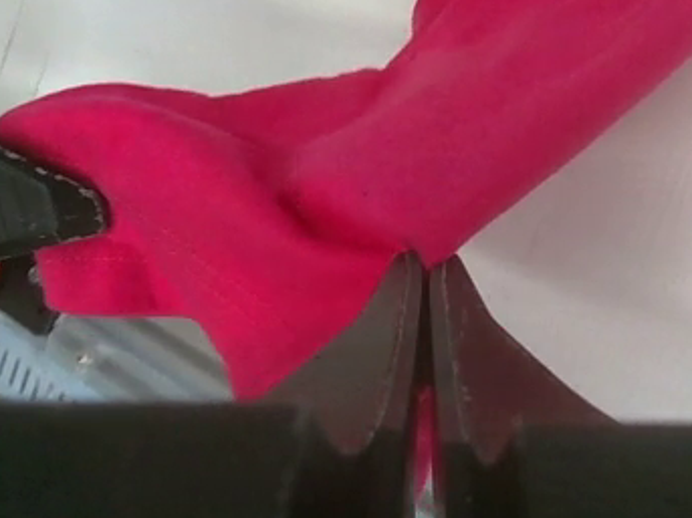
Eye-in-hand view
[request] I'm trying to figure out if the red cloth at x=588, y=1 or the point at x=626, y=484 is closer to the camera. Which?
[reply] point at x=626, y=484
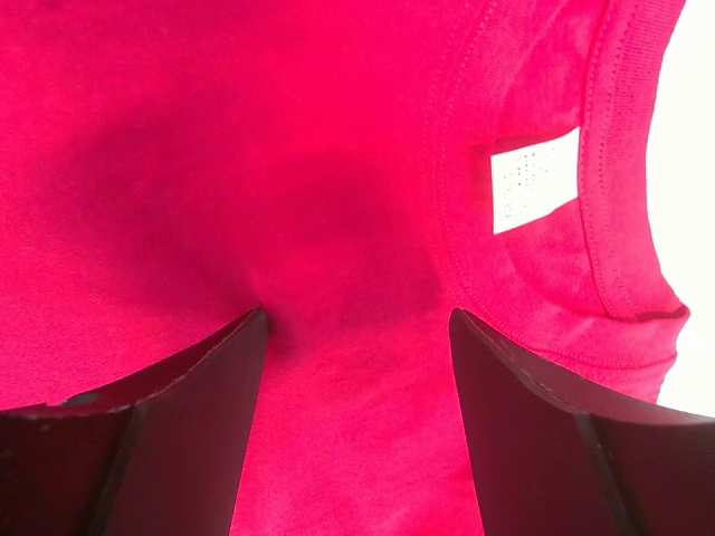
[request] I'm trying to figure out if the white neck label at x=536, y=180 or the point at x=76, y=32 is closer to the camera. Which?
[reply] point at x=76, y=32
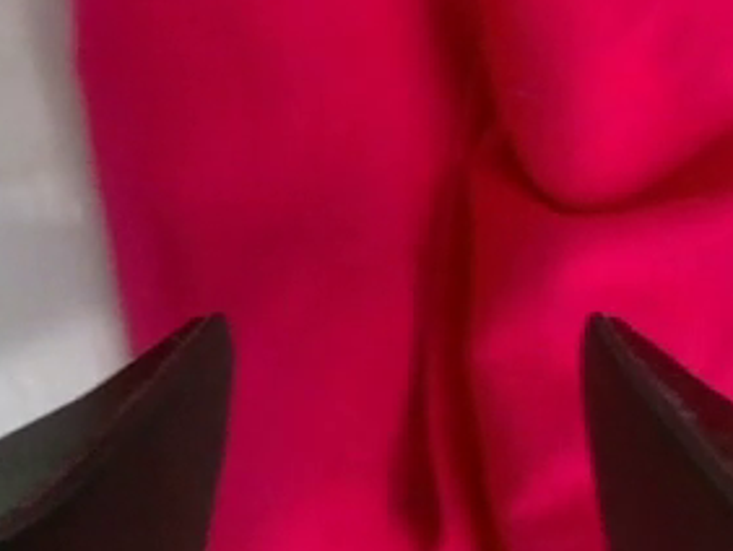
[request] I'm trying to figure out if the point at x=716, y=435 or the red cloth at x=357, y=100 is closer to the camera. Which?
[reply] point at x=716, y=435
